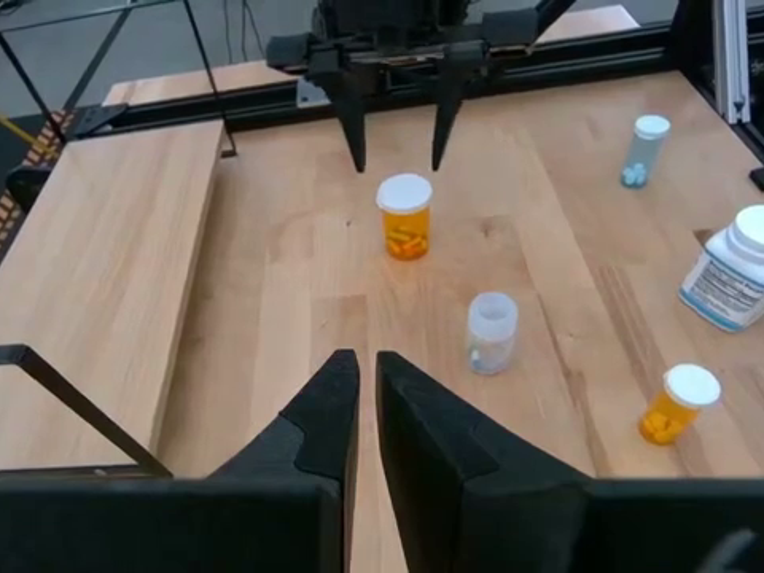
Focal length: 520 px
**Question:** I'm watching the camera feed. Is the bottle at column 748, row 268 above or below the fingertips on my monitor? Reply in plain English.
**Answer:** The bottle at column 748, row 268 appears above the fingertips in the camera image.

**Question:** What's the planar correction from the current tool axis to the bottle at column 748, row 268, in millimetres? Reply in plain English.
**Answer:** To line the gripper up with the bottle at column 748, row 268 in its own frame, it should move 269 mm right and 43 mm down.

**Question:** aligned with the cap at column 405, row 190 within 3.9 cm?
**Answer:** nope

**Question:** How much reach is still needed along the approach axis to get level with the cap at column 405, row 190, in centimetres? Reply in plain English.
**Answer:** Along the gripper's pointing direction, the cap at column 405, row 190 lies ahead of the fingertips by 33.6 cm.

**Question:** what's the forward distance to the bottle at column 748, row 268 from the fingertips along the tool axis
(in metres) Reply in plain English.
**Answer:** The approach depth from the fingertips to the bottle at column 748, row 268 is about 0.222 m.

